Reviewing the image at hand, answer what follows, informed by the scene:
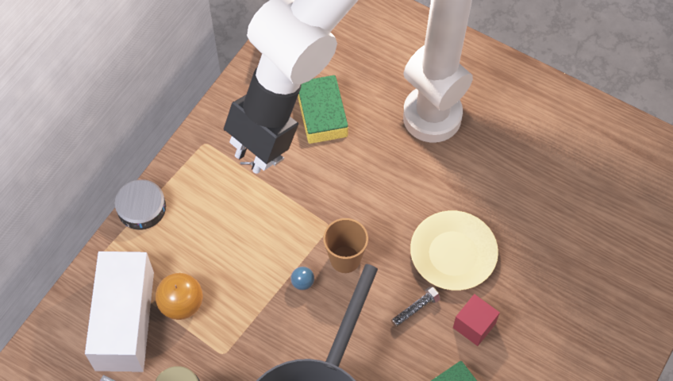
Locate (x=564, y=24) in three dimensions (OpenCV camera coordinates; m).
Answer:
(0.675, -0.492, 3.298)

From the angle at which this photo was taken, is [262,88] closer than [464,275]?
Yes

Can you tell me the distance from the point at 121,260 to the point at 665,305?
0.91 meters

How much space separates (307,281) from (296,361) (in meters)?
0.19

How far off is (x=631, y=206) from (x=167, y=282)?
32.09 inches

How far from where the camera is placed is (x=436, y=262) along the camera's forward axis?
1.90m

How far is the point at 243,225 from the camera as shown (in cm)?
193.9

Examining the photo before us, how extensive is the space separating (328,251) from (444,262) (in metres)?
0.21

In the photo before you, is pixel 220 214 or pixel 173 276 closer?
pixel 173 276

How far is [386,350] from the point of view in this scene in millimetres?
1832

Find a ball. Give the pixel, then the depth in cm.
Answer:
[302, 278], 185.1 cm

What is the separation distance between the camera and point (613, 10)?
130.74 inches

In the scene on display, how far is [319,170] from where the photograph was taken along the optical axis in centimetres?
199.1

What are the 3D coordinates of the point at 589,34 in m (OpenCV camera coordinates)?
(0.744, -0.459, 3.280)

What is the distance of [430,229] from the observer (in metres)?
1.92

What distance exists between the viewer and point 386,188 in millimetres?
1973

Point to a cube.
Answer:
(475, 320)

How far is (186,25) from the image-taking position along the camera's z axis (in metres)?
2.60

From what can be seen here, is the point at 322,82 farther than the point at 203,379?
Yes
